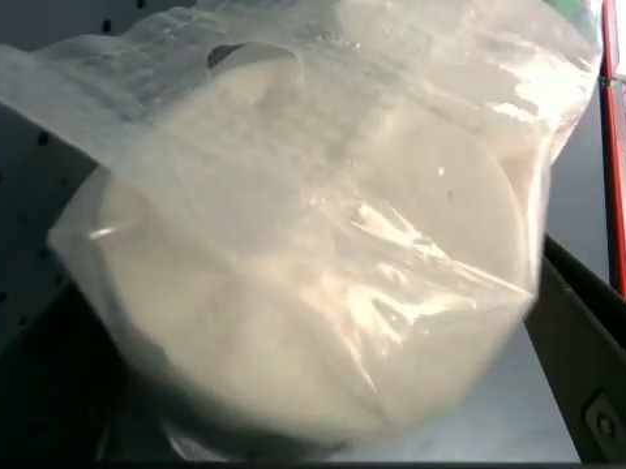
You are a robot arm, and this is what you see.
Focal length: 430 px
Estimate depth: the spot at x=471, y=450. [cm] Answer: 19.3 centimetres
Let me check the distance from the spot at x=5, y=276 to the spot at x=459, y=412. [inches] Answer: 8.3 inches
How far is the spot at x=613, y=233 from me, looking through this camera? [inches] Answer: 11.2 inches
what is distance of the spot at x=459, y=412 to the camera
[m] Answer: 0.202 metres
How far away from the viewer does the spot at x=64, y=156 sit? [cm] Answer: 18.4 centimetres
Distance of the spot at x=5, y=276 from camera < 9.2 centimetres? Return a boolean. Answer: false
